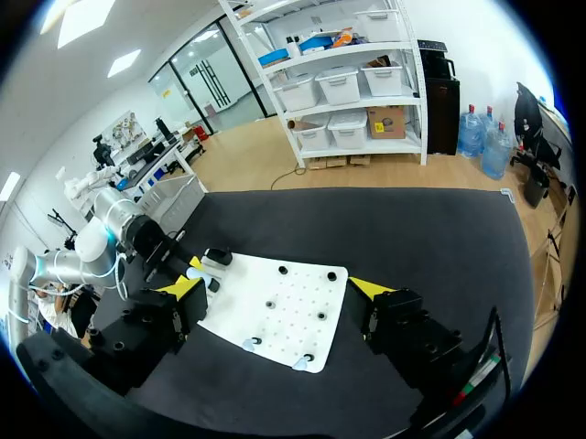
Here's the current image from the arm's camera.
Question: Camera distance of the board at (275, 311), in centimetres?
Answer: Depth: 26.1 cm.

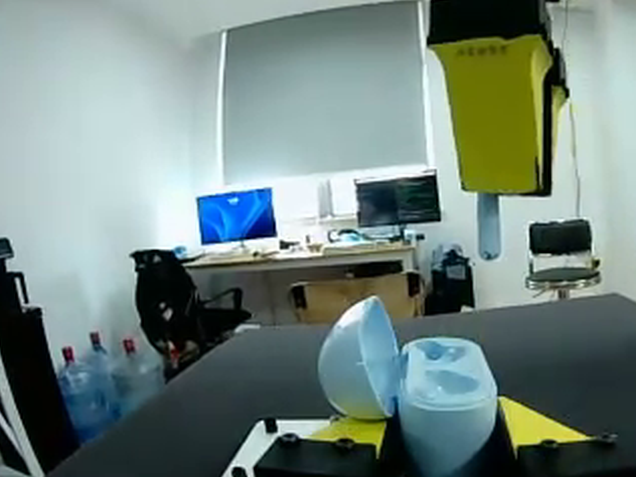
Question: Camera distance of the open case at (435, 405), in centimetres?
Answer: Depth: 9.0 cm.

